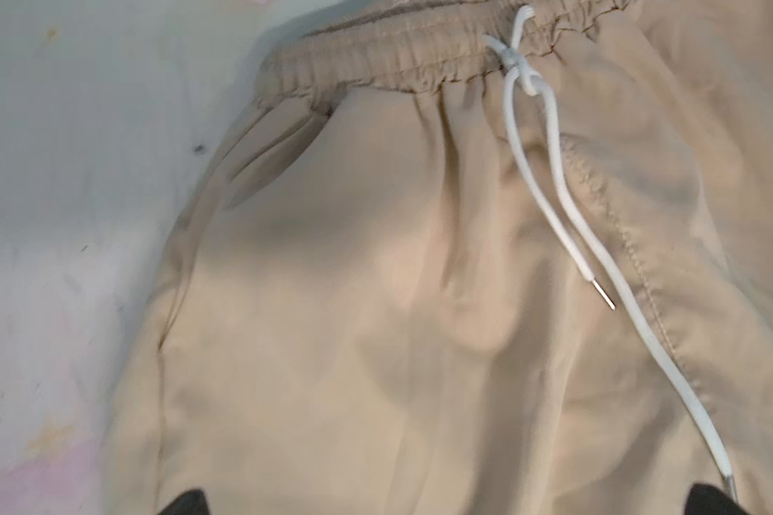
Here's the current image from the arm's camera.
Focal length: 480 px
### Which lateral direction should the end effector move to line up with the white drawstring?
right

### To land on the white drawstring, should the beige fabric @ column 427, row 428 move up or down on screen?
up

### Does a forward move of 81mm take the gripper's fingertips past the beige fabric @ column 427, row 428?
no

